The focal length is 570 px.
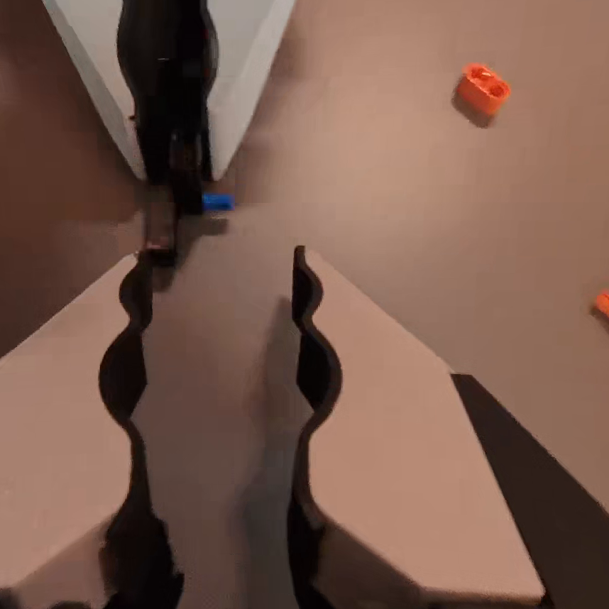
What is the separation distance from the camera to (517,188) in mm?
184

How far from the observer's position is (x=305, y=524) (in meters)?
0.075

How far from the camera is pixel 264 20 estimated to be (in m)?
0.139

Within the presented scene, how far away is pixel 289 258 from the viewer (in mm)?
169

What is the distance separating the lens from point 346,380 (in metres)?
0.094
